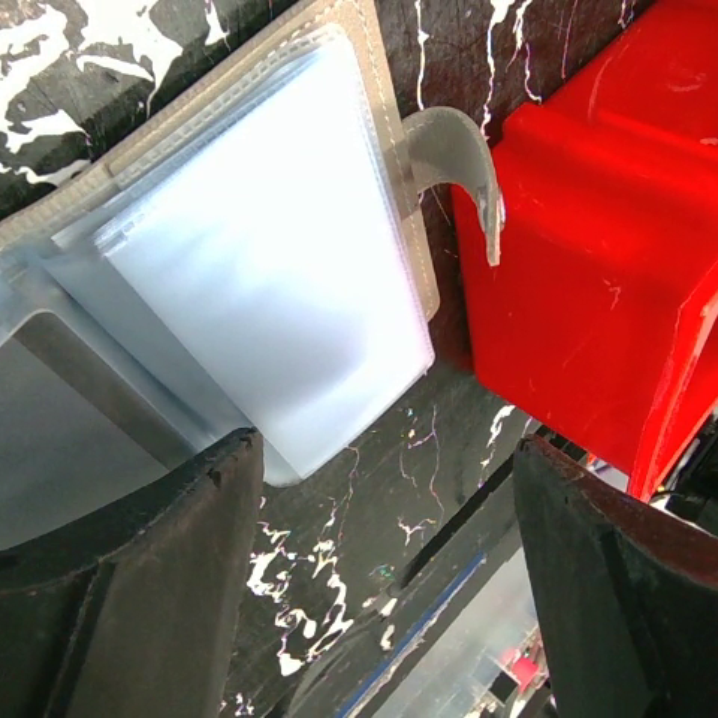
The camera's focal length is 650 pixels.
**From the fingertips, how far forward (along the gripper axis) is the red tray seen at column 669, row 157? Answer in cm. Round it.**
roughly 6 centimetres

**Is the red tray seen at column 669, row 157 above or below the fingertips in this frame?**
above

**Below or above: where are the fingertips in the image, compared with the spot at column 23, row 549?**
above

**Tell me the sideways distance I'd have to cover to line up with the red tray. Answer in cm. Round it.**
right 7 centimetres

